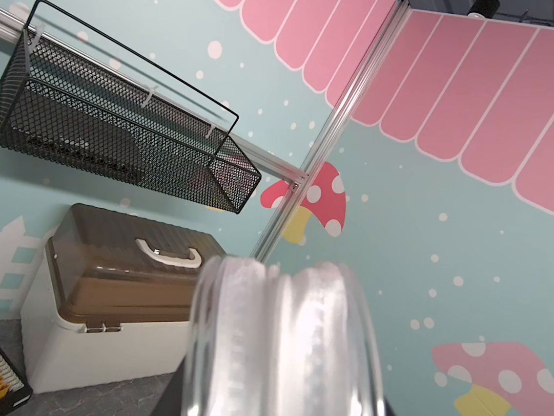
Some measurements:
<question>Which has the lower depth value, the spot at pixel (321, 169) or the spot at pixel (131, 310)?</question>
<answer>the spot at pixel (131, 310)</answer>
<question>Compute the norm of the vector from the spot at pixel (74, 218) to the spot at pixel (131, 310).</question>
<answer>16.3 cm</answer>
<question>What's the camera depth reading for the spot at pixel (28, 397)?</question>
<answer>47.1 cm</answer>
<question>Check whether the spot at pixel (173, 44) lies at a greater depth than the spot at pixel (457, 274). Yes or no?</question>
<answer>no</answer>
<question>Need depth of the spot at pixel (74, 218) from the camera.</question>
<answer>51.6 cm</answer>
